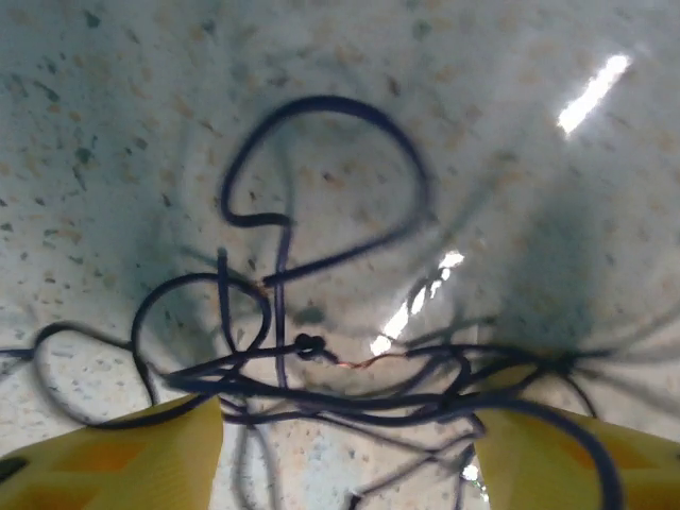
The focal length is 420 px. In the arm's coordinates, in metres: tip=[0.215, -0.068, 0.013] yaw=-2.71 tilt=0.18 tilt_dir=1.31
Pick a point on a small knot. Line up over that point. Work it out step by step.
Small knot: pixel (310, 345)
Spot straight below the gripper: (350, 389)
Gap right in the picture ≈ -0.008 m
Gap up in the picture ≈ 0.014 m
Picture right, in the arm's axes = (cos(yaw), sin(yaw)) = (cos(-2.71), sin(-2.71)) = (-0.908, -0.418)
Picture up, in the arm's axes = (-sin(yaw), cos(yaw)) = (0.418, -0.908)
Move = gap right × picture right + gap up × picture up = -0.008 × (-0.908, -0.418) + 0.014 × (0.418, -0.908) = (0.013, -0.009) m
Target = tip + move = (0.215, -0.068) + (0.013, -0.009) = (0.228, -0.077) m
Length of the move = √(0.013² + (-0.009)²) = 0.016 m
Already lined up (within 0.02 m)? 0.016 < 0.02, so yes
